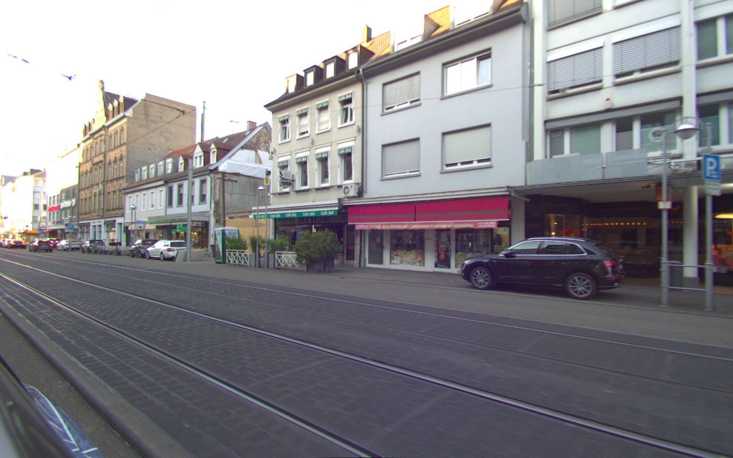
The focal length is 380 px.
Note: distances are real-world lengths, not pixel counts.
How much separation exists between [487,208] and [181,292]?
432 inches

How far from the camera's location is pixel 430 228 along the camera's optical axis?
16391mm

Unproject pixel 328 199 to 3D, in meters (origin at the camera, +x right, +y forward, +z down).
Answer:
(-1.89, 22.68, -1.63)

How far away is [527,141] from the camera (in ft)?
50.7

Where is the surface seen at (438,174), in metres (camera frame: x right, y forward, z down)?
(3.64, 17.85, -2.40)

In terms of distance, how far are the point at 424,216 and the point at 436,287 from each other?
4618 millimetres

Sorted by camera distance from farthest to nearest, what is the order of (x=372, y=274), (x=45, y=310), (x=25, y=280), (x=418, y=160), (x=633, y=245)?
(x=633, y=245)
(x=418, y=160)
(x=372, y=274)
(x=25, y=280)
(x=45, y=310)

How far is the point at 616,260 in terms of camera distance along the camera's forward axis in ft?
32.7

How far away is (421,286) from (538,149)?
722cm

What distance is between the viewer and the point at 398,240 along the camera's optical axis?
63.3 feet

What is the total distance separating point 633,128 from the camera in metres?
13.4

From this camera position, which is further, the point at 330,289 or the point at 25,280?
the point at 25,280

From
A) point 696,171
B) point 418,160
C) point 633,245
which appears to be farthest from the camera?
point 633,245

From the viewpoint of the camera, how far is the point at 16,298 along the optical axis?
8.88 metres

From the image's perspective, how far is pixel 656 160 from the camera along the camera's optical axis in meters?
12.8

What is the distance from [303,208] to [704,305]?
57.3 feet

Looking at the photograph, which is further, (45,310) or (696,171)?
(696,171)

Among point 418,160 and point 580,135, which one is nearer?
point 580,135

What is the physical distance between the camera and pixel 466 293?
1157 cm

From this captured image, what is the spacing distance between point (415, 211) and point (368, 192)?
14.8 ft

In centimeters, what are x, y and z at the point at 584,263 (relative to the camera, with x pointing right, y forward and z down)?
(611, 1041, 95)

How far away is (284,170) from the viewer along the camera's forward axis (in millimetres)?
24605

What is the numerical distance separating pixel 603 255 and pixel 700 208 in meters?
4.94
